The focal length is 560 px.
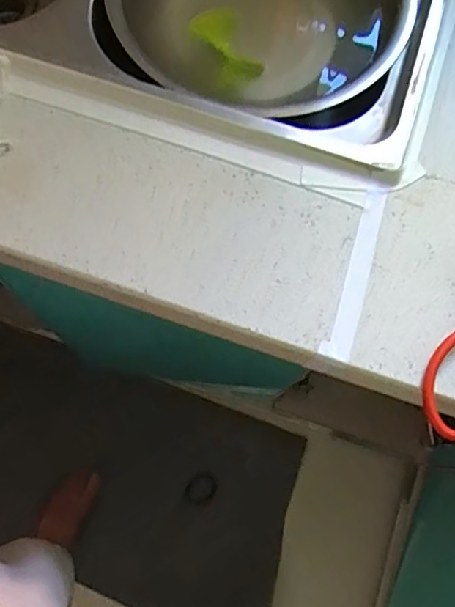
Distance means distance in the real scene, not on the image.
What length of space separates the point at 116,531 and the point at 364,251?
0.928 m

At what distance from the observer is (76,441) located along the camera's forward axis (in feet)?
3.994

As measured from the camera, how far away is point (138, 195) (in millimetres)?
483

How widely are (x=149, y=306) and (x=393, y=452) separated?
2.557 ft

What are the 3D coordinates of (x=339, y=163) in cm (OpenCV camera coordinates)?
(9.9, -12.5, 49.8)

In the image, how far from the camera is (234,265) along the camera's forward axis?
1.544 feet

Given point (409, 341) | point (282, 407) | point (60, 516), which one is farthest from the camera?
point (282, 407)

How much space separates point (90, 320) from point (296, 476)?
56.0 cm

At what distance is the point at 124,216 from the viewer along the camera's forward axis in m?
0.477

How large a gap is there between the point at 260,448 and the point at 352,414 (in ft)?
0.693

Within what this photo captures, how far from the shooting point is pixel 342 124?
528 millimetres

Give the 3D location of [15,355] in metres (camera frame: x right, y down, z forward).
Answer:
(-0.472, 0.115, 1.226)

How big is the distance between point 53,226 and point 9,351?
837mm

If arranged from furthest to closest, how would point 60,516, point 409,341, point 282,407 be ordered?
point 282,407 → point 60,516 → point 409,341

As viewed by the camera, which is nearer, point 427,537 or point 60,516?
point 60,516

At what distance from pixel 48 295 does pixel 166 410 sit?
363 millimetres

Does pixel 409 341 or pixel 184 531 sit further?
pixel 184 531

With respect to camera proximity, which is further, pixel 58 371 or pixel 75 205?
pixel 58 371

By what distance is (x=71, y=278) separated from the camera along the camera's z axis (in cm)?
46.5

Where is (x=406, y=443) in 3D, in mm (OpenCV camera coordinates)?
(342, 268, 1066)

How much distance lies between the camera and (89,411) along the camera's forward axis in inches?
48.71

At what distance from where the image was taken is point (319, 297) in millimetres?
465

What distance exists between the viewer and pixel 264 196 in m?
0.488
